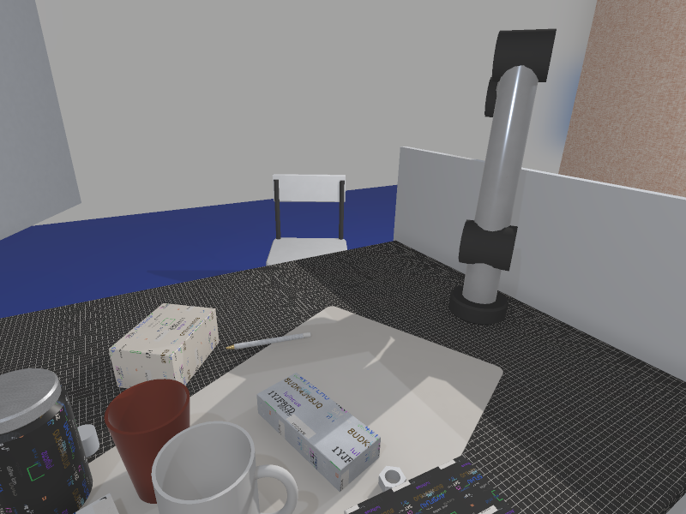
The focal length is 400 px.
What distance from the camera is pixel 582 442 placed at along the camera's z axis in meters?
0.51

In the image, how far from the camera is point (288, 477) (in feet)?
1.16

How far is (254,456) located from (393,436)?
217mm

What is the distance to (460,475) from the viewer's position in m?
0.38

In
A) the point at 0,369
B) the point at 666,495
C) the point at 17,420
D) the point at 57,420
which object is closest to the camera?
the point at 17,420

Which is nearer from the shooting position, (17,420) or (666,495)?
(17,420)

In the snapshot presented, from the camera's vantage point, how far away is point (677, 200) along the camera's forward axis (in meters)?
0.59

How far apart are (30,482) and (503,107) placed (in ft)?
2.64

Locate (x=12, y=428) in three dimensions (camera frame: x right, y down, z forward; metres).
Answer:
(-0.277, 0.144, 0.336)

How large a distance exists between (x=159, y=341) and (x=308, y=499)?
301 millimetres

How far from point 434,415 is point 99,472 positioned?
15.92 inches

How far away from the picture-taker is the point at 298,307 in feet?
2.64

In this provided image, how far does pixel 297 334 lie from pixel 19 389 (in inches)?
15.55

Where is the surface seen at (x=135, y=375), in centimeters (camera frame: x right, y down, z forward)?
(-29.1, 16.7, 56.4)

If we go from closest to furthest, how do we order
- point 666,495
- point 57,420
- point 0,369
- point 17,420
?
point 17,420 → point 57,420 → point 666,495 → point 0,369

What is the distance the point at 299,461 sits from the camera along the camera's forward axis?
0.47m

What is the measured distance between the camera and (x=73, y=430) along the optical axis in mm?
390

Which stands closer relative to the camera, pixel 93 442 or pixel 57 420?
pixel 57 420

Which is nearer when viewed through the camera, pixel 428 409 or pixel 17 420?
pixel 17 420

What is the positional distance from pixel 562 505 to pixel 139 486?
44.0 cm

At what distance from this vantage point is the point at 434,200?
40.20 inches

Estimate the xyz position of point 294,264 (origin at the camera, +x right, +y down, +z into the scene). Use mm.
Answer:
(-122, 18, 1007)

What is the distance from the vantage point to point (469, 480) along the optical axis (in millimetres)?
376
